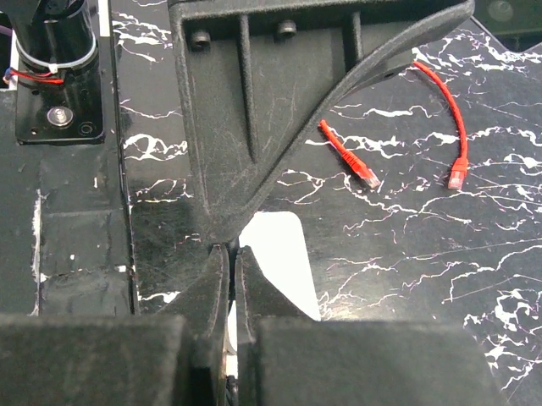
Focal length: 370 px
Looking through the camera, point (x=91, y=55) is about 31.3 centimetres away.
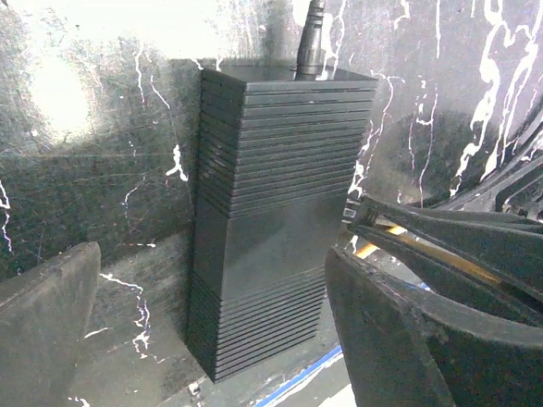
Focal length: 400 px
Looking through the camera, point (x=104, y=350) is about 17.1 centimetres away.
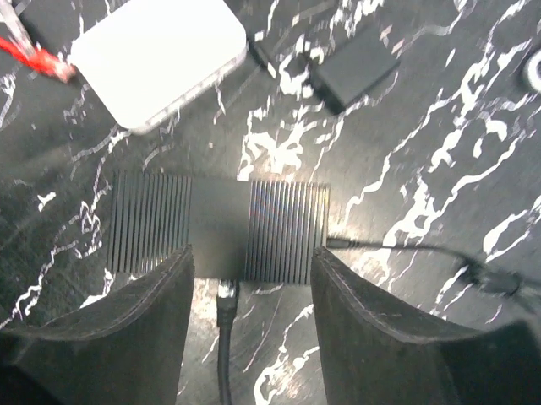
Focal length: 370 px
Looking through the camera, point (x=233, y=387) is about 25.5 centimetres away.
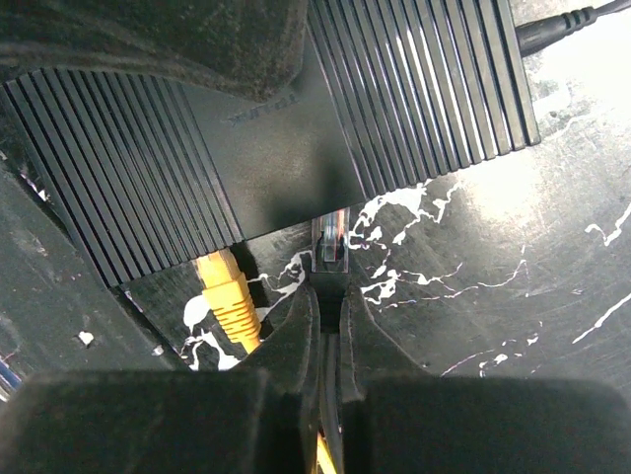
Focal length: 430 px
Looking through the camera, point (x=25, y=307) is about 17.6 centimetres away.
